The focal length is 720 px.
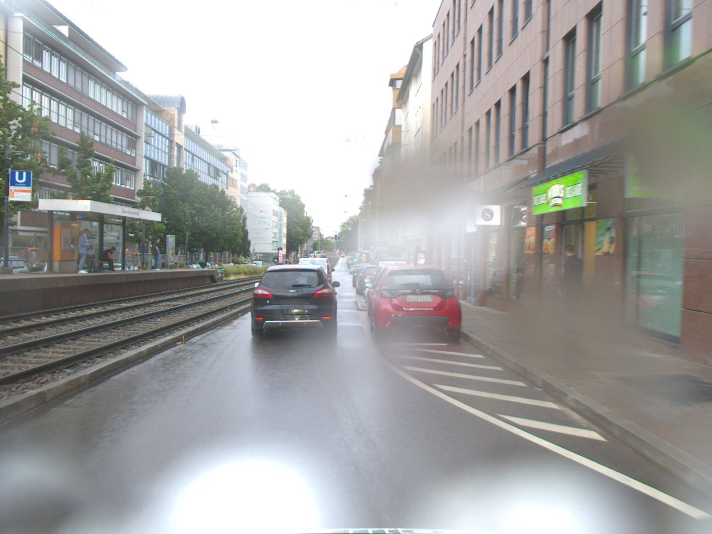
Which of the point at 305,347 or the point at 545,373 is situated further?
the point at 305,347

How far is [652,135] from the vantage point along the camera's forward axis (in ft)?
33.0

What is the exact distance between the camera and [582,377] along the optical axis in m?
9.00

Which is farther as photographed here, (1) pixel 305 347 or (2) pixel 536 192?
(2) pixel 536 192

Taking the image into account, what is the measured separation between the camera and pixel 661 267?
12027mm

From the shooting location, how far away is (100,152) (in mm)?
62950

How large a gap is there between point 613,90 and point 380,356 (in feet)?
20.5

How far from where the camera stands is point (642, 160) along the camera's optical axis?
32.7ft

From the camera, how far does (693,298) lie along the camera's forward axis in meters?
9.86

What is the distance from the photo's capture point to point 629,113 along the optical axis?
41.0 feet

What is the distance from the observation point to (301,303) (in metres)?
14.0

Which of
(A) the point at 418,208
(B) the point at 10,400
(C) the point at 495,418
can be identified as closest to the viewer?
(C) the point at 495,418

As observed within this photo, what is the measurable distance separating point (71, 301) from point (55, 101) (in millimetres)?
31767

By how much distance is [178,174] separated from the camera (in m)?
76.1

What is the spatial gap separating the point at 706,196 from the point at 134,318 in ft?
54.1

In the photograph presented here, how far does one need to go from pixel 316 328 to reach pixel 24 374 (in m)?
5.38

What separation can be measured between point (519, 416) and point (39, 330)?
534 inches

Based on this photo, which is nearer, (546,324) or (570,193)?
(570,193)

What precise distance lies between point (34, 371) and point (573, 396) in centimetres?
835

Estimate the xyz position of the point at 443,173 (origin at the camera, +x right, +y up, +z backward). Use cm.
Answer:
(439, 450, -3617)

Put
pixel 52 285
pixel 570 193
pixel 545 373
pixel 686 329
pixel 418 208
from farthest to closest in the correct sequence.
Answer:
pixel 418 208 → pixel 52 285 → pixel 570 193 → pixel 686 329 → pixel 545 373

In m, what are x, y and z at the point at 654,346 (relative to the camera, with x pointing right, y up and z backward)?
(4.80, -1.22, -11.61)

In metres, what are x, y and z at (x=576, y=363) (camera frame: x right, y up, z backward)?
(3.09, -1.29, -10.10)
